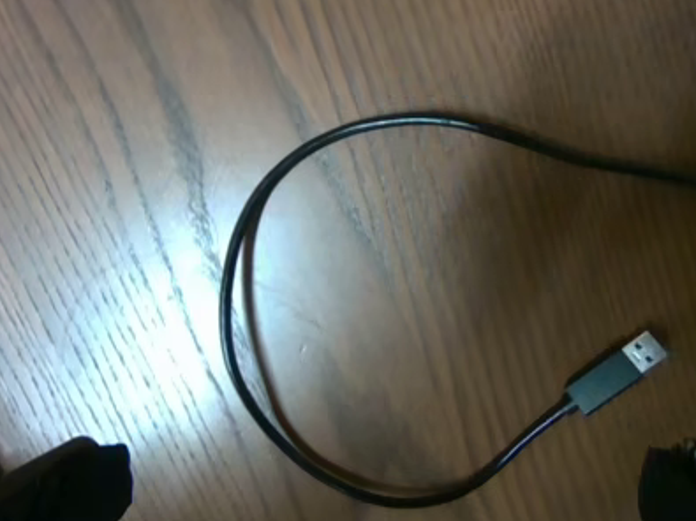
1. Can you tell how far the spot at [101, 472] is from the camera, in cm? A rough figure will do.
10 cm
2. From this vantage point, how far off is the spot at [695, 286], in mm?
216 mm
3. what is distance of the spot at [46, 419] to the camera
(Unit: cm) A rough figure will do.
27 cm
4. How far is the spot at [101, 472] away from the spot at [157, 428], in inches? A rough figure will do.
7 in
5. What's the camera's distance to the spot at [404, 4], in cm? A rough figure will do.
21 cm
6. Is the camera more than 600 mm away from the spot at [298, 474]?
nope
